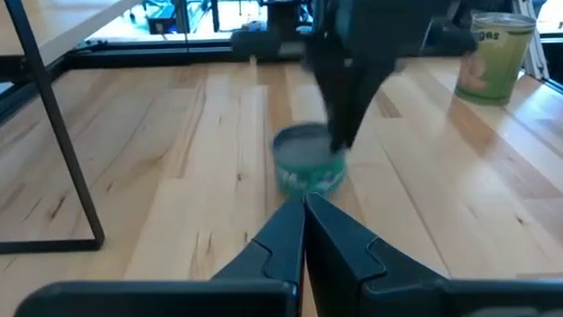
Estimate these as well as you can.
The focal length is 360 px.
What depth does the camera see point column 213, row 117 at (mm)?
About 434 mm from the camera.
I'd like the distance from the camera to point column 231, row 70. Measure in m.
Maybe 0.564 m.
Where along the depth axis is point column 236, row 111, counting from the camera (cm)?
Roughly 44.8 cm.
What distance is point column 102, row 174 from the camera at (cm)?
33.7 cm from the camera.
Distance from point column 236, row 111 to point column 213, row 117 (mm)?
It's about 32 mm.
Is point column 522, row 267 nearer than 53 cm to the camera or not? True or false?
True.
